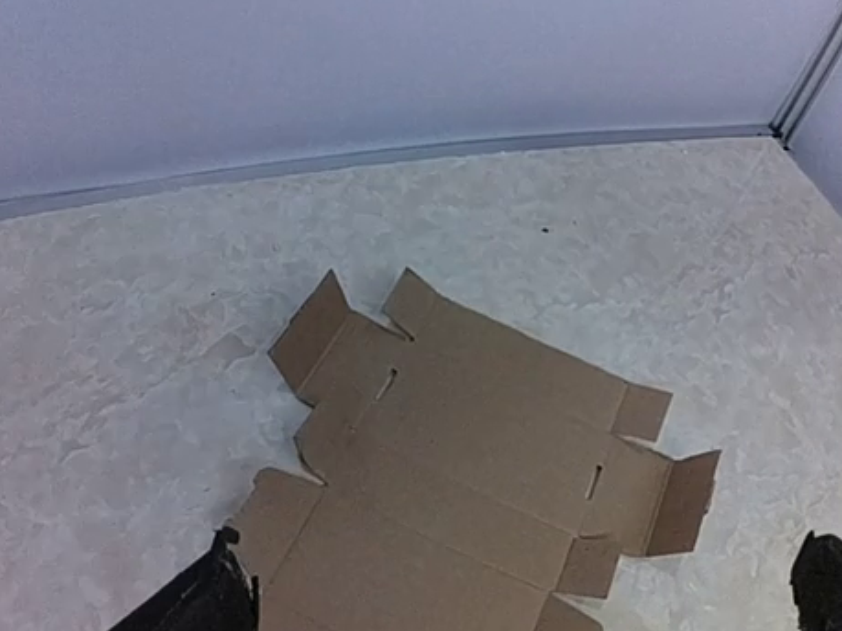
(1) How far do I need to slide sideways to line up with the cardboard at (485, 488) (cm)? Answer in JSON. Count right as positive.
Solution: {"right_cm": -2.1}
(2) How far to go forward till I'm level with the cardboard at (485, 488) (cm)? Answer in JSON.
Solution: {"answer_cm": 27.4}
